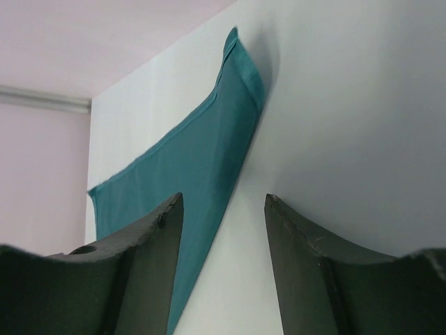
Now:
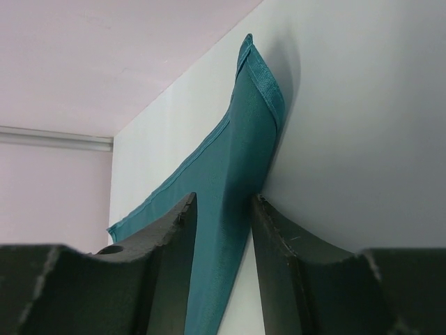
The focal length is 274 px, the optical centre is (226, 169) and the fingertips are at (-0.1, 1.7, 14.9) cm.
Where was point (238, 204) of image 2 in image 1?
[221, 176]
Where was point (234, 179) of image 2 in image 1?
[220, 156]
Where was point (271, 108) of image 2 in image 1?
[253, 96]
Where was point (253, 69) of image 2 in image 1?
[238, 60]
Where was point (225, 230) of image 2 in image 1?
[211, 199]
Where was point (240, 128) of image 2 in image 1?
[225, 113]
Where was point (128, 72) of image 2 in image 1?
[116, 42]
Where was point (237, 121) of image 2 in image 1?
[224, 106]
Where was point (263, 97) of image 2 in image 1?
[246, 86]
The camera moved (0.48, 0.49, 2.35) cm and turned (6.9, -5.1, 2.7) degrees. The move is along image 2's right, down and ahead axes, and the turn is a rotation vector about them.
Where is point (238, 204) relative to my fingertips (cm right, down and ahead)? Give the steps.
In image 1: (221, 176)
Lens distortion: small
Corrected for the turn = (221, 176) rotated by (-6.9, 5.1, -2.7) degrees = (247, 209)
Parallax in x = 247 − 238 = 9 px, too small to triangulate
Estimated depth ≈ 15.0 cm
Right of the camera = (x − centre x) × depth ÷ focal length = (238 − 226) × 15.0 ÷ 274 = 0.7 cm
Down from the camera = (y − centre y) × depth ÷ focal length = (204 − 169) × 15.0 ÷ 274 = 1.9 cm
From the fingertips = (right, down, depth) − fingertips = (0.7, 1.9, 15.0) − (-0.1, 1.7, 14.9) = (0.8, 0.2, 0.1) cm
Is that point where the fingertips would close? yes
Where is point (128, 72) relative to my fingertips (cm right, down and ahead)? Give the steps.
In image 1: (116, 42)
Lens distortion: too large to triangulate
Estimated depth ≈ 25.9 cm
Right of the camera = (x − centre x) × depth ÷ focal length = (128 − 226) × 25.9 ÷ 274 = -9.3 cm
Down from the camera = (y − centre y) × depth ÷ focal length = (72 − 169) × 25.9 ÷ 274 = -9.2 cm
From the fingertips = (right, down, depth) − fingertips = (-9.3, -9.2, 25.9) − (-0.1, 1.7, 14.9) = (-9.2, -10.9, 11.0) cm
Is that point where the fingertips would close? no
